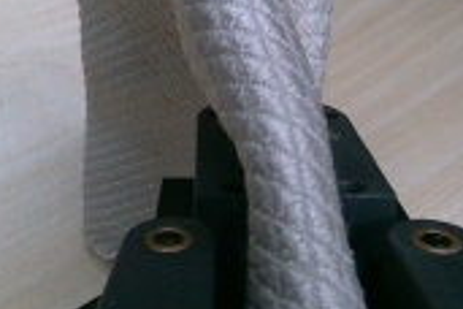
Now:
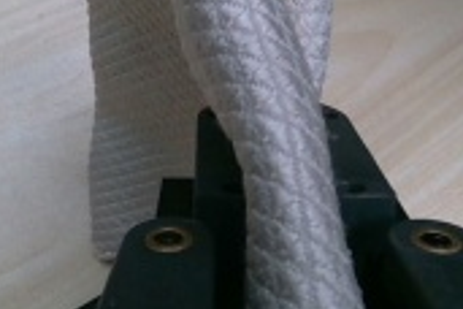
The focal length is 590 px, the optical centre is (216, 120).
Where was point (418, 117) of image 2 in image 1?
[396, 44]
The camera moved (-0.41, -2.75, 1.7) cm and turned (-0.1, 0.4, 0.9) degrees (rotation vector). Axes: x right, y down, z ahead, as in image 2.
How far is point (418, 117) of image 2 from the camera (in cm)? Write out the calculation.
Match in image 1: (396, 44)
Lens distortion: small
Without the rotation = (396, 44) rotated by (0.1, -0.4, -0.9) degrees = (390, 40)
Shift in y = 40 − 117 = -77 px
Pixels from centre = 40 − 120 = -80 px
Depth = (focal length × move down − pixels from centre × move ahead) / shift = (590 × (-2.75) − (-80) × 1.7) / (-77) = (-1622.5 − (-136)) / (-77) = -1486.5 / (-77) = 19.3 cm
